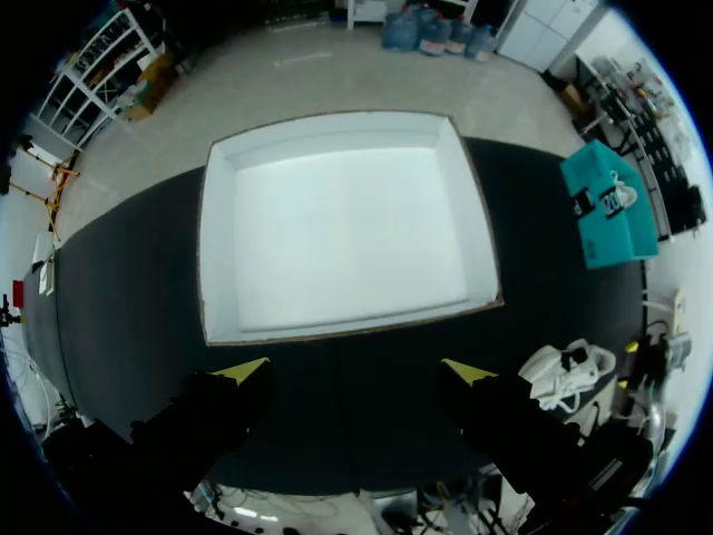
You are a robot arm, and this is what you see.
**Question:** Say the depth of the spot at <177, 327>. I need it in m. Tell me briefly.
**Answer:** 0.335m from the camera.

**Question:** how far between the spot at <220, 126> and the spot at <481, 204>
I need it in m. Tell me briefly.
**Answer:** Close to 0.631m.

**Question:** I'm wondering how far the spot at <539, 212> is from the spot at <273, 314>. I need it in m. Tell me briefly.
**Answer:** About 0.559m apart.

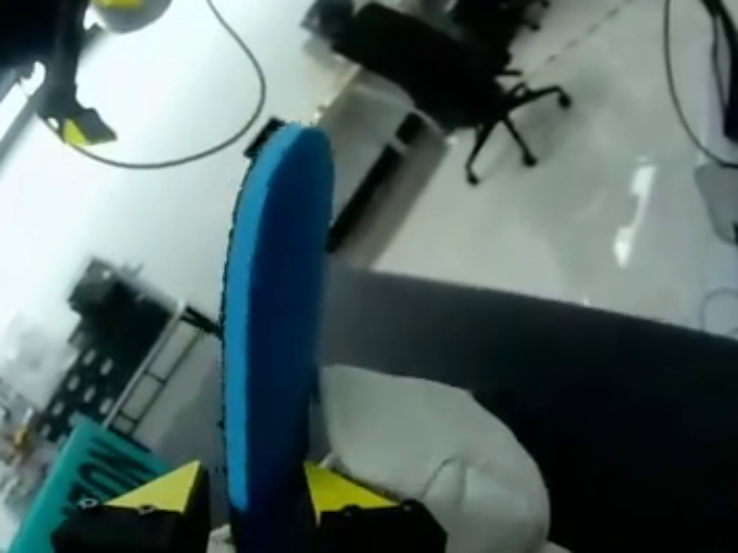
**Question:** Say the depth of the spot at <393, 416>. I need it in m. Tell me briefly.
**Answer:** 0.112m from the camera.

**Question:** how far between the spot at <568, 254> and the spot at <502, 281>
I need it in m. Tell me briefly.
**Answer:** Close to 0.287m.

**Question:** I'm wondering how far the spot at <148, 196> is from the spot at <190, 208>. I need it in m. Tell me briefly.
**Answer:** About 0.306m apart.

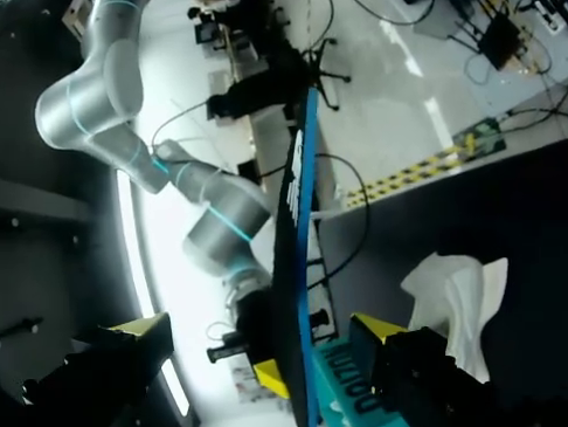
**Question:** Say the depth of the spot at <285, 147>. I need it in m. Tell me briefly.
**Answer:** 3.382m from the camera.

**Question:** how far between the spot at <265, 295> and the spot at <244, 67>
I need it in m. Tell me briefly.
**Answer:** Close to 3.458m.

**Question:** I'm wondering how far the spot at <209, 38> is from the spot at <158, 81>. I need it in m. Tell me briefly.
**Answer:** About 1.113m apart.

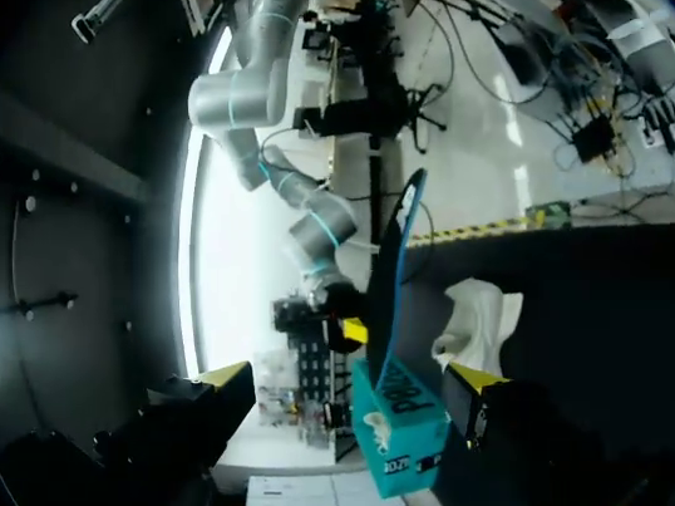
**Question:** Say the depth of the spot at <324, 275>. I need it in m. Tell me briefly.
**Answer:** 0.539m from the camera.

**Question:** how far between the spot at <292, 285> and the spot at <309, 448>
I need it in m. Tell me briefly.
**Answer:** Close to 2.425m.

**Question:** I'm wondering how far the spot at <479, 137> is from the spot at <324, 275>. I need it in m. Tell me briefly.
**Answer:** About 1.524m apart.

